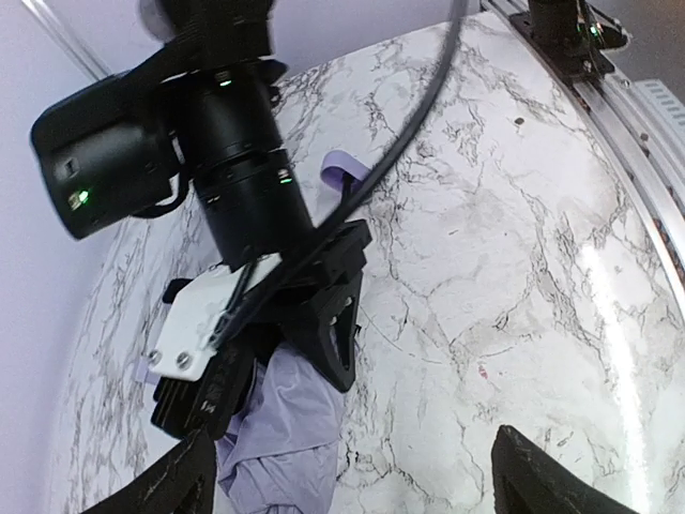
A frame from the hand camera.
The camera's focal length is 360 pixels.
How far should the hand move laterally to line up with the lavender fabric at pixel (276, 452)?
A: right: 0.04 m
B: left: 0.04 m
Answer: B
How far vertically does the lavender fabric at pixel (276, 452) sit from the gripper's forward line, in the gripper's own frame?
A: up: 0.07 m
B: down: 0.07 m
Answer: B
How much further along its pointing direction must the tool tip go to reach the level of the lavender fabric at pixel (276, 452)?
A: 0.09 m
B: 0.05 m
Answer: B
